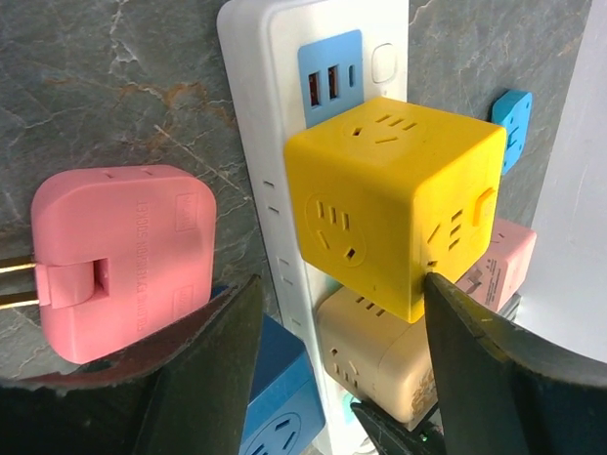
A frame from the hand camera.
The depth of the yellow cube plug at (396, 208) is 125 mm.
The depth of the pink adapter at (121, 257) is 144 mm.
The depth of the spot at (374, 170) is 129 mm.
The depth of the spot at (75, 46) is 129 mm.
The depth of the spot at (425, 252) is 136 mm.
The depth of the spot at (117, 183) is 136 mm.
